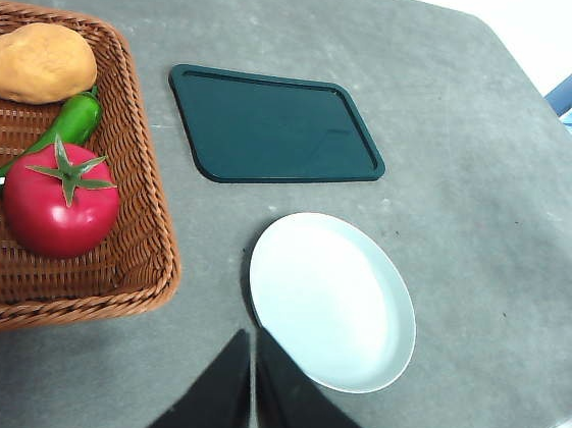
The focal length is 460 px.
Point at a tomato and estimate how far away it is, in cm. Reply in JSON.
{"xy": [60, 202], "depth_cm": 31.1}
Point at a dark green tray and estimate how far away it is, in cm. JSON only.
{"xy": [271, 123], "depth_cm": 57.1}
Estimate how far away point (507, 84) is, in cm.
96.3
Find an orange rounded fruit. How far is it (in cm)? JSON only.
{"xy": [38, 62], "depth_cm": 37.8}
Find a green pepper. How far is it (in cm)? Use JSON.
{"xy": [74, 120], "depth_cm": 39.8}
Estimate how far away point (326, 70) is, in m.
0.69
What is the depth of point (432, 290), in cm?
54.4
